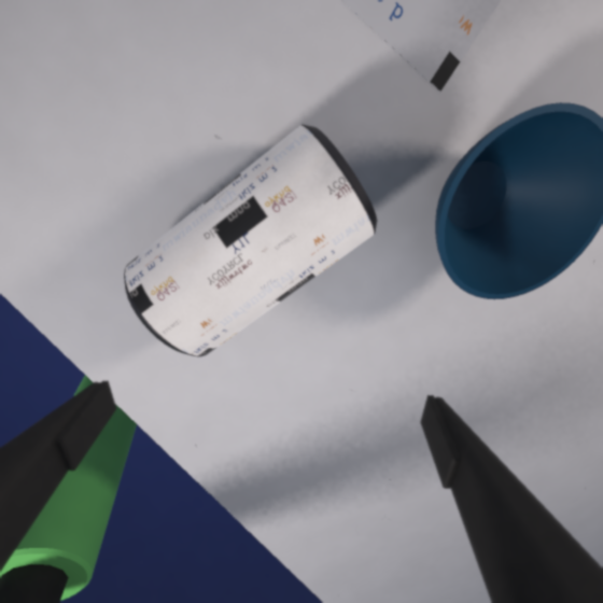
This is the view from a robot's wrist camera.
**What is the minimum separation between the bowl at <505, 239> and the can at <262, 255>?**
3.3 cm

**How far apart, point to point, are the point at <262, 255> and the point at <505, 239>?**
17.3 cm

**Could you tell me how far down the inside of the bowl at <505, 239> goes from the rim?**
4.6 cm

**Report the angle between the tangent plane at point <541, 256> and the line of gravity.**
27 deg

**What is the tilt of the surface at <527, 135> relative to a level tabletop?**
58 deg

